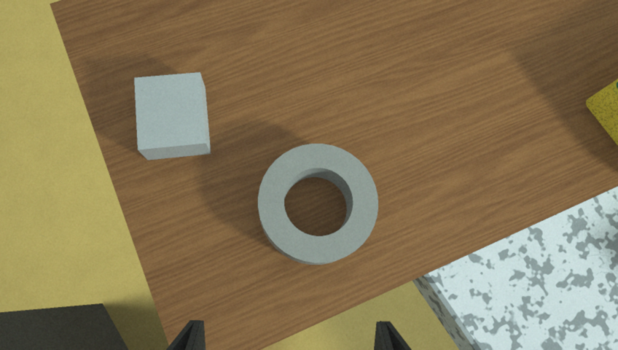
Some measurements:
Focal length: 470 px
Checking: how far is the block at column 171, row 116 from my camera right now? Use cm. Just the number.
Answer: 22.3
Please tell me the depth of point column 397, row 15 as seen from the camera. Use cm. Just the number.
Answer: 26.5
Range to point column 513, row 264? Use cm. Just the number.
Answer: 23.7
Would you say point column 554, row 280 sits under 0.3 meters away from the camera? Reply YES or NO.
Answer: YES
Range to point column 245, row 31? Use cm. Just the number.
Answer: 25.6
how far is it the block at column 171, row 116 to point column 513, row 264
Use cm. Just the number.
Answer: 18.3
